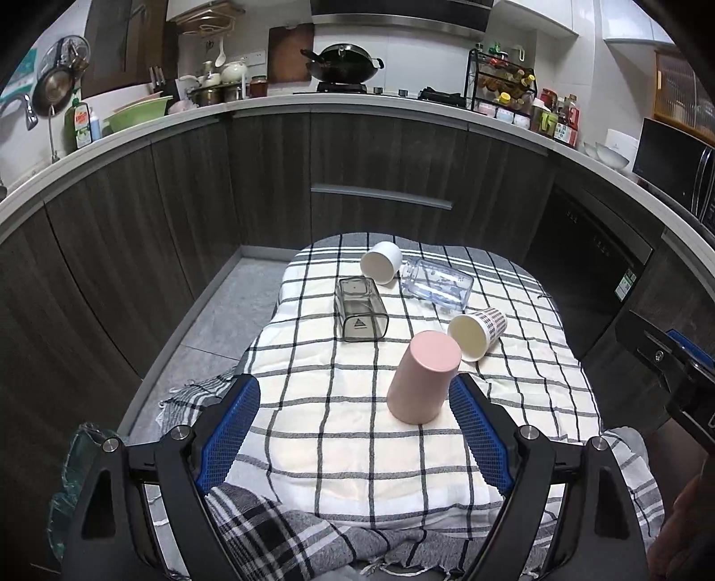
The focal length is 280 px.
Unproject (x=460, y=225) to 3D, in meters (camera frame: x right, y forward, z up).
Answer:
(0.455, 1.085, 0.334)

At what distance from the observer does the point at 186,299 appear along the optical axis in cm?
95.5

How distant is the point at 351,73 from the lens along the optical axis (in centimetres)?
89.6

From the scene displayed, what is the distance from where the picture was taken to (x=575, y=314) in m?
0.687

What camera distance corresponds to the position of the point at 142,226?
634 mm

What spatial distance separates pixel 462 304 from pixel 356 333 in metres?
0.201

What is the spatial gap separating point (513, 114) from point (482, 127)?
0.393m

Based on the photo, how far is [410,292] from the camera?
1.679ft

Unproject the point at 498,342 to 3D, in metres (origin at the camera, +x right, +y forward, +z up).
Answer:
(0.251, 0.429, -0.068)

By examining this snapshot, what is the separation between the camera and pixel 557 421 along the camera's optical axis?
12.08 inches

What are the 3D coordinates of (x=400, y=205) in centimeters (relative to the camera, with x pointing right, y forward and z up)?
(19.2, 108.1, 40.2)

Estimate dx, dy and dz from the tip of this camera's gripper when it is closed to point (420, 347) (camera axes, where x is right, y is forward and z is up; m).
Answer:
(0.069, 0.148, -0.011)

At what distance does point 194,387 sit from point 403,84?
63.72 inches

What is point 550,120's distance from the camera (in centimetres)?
76.7

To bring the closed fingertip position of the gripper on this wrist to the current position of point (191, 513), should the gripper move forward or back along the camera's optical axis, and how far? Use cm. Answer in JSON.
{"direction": "back", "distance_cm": 8.9}

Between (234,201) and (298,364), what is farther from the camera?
(234,201)

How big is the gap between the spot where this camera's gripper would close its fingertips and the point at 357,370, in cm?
25.4

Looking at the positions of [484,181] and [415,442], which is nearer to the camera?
[415,442]

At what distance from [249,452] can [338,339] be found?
214 millimetres

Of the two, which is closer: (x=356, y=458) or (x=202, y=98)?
(x=356, y=458)

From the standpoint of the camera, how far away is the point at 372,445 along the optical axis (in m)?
0.296

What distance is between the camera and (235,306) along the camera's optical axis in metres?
1.144

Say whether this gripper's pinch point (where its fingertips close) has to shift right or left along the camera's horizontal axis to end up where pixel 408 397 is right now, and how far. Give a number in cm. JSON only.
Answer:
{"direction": "right", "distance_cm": 6.1}

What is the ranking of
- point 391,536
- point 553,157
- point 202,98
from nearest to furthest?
point 391,536, point 553,157, point 202,98

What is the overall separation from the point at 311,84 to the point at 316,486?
1735mm

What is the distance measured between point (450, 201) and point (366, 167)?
0.367 metres

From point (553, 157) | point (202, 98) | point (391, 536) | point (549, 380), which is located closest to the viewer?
point (391, 536)
